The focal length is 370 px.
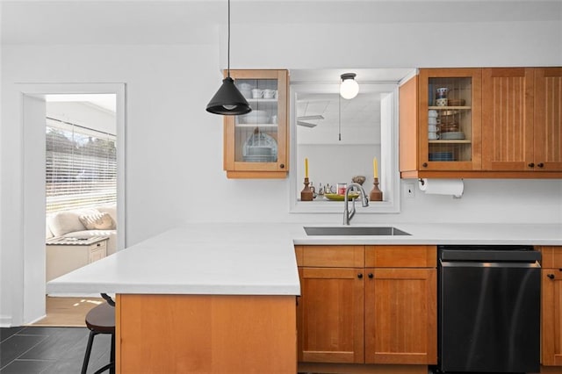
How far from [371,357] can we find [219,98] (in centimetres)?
172

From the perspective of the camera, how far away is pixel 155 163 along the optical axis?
116 inches

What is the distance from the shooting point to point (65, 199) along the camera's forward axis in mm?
4773

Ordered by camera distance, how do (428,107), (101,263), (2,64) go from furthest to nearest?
1. (2,64)
2. (428,107)
3. (101,263)

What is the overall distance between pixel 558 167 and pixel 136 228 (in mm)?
3091

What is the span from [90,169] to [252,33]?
12.6 feet

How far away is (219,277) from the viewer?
1240mm

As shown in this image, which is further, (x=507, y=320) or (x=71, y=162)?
(x=71, y=162)

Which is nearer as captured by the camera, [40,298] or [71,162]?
[40,298]

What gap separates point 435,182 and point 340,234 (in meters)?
0.80

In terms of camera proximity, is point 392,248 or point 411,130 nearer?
point 392,248

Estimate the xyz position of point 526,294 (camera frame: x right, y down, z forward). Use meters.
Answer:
(1.40, 0.61, 2.09)

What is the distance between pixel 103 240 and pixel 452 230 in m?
3.83

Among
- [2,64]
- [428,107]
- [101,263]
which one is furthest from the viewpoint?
[2,64]

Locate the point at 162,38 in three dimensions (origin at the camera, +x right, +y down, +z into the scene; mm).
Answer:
(-904, -1140, 2803)

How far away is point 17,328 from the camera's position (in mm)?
2941

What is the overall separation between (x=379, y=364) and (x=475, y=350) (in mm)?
551

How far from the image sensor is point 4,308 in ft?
9.80

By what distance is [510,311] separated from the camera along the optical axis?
2.08 metres

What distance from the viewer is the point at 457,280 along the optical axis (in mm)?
2111

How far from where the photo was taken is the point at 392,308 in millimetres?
2176

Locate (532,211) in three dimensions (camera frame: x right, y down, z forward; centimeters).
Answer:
(194, 19, 282)

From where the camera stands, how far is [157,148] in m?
2.94
